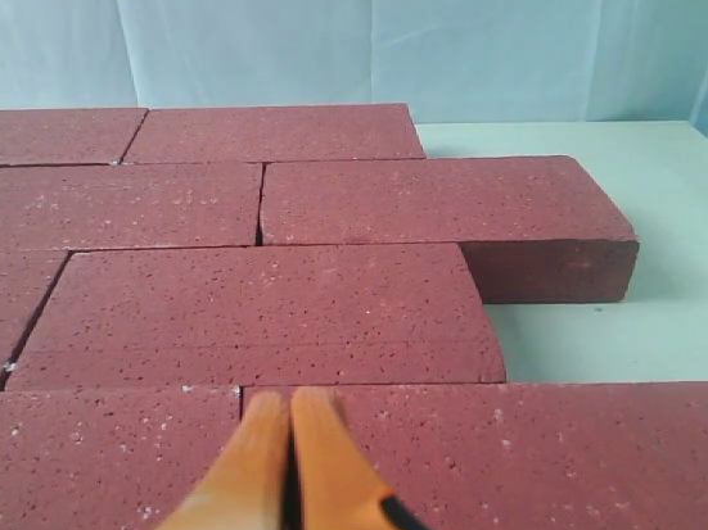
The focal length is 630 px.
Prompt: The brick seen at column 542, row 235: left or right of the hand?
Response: Right

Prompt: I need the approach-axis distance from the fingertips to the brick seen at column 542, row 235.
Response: 0.275 m

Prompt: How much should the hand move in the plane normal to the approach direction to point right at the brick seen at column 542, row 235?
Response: Right by 0.157 m, then down by 0.045 m

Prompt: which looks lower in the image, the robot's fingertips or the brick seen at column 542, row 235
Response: The robot's fingertips

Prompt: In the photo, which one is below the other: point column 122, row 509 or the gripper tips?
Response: Point column 122, row 509

